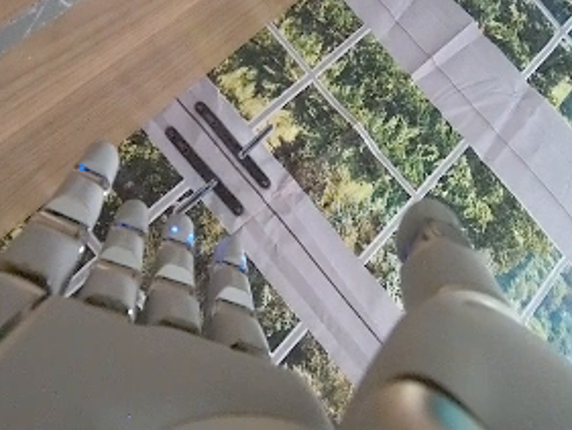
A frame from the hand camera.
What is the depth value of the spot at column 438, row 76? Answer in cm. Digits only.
65.3
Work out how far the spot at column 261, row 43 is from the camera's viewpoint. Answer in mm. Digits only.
572
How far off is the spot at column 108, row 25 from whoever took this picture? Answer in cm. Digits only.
28.6
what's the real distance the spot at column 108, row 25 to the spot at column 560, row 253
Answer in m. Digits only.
0.620
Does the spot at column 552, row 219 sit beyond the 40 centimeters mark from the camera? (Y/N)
Y.
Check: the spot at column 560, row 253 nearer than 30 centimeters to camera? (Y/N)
N.
